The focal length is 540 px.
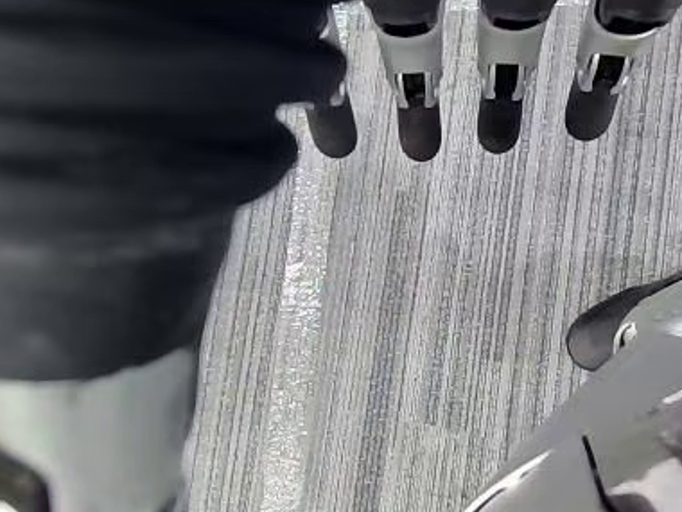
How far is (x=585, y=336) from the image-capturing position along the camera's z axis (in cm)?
49.2

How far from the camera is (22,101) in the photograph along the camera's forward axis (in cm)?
5.3

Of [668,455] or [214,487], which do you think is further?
[214,487]

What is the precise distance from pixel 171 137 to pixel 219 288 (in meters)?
0.646

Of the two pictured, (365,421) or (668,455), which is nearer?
(668,455)

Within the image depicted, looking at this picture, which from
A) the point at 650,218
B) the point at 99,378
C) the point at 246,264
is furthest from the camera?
the point at 246,264

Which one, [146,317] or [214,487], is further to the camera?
[214,487]

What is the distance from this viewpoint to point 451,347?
0.572m

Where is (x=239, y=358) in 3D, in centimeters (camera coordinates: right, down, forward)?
(-11.9, 12.2, 67.5)

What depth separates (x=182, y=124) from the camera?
6.0 centimetres

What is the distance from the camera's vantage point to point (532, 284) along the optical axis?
541mm

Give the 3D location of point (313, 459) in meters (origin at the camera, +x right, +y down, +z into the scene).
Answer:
(-0.029, 0.228, 0.632)

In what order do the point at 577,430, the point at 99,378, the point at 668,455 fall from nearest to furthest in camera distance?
1. the point at 99,378
2. the point at 668,455
3. the point at 577,430

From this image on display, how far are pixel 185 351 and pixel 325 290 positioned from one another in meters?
0.559

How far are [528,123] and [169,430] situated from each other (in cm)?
54.6

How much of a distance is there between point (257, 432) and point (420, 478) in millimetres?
200

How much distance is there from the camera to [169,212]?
64 millimetres

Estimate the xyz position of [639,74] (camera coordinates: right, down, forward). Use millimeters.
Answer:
(301, -183, 510)

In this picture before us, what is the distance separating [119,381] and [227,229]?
0.071 feet

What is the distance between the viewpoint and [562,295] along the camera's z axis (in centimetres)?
52.9

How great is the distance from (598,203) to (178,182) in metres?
0.536

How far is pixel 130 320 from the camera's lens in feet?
0.220

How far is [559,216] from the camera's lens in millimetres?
533
